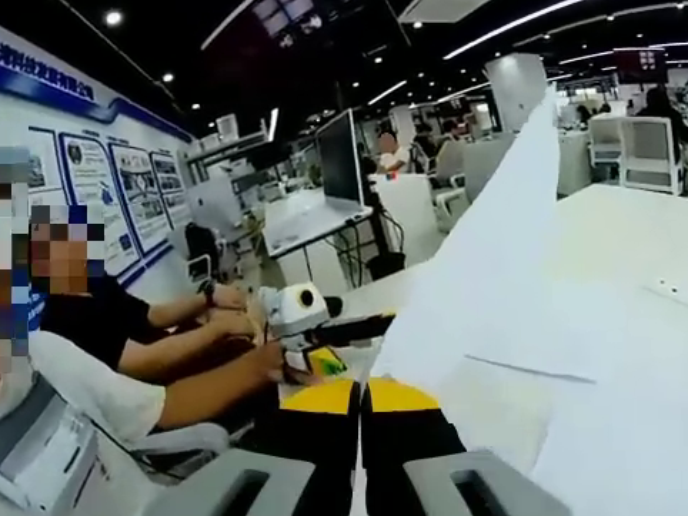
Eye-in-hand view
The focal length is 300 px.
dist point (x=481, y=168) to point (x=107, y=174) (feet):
10
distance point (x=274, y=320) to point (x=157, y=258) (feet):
9
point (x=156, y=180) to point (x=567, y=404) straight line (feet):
12
